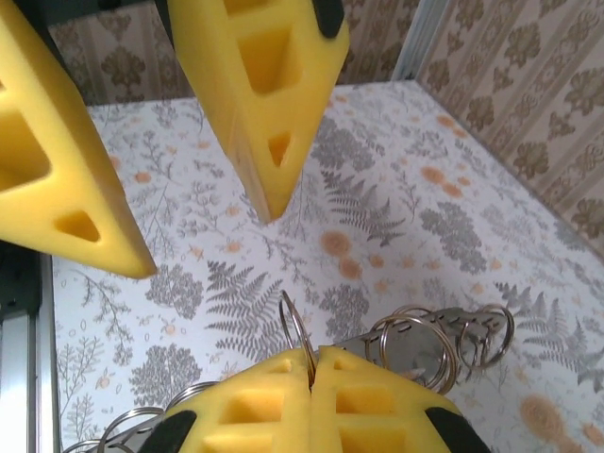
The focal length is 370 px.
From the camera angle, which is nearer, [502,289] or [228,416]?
[228,416]

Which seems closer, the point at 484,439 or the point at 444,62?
the point at 484,439

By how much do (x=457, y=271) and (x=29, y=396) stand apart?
482mm

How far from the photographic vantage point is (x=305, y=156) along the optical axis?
0.246 feet

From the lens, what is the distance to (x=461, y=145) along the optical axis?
26.86 inches

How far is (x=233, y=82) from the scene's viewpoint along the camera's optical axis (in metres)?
0.063

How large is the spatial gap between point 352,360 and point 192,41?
77 millimetres

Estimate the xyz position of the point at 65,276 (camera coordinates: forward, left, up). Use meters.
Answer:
(0.390, 0.256, -0.054)

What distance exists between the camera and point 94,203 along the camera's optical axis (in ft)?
0.194

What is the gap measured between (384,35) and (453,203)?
1.424 feet

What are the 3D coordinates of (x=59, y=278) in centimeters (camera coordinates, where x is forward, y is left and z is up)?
(38.8, 26.0, -5.6)

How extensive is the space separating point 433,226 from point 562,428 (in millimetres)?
273

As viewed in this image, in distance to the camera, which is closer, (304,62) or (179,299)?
(304,62)

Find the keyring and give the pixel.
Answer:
[300, 332]

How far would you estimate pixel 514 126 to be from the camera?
0.674 metres

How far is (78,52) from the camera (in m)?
0.576

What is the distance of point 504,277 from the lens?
0.495m

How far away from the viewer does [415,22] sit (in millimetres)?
780
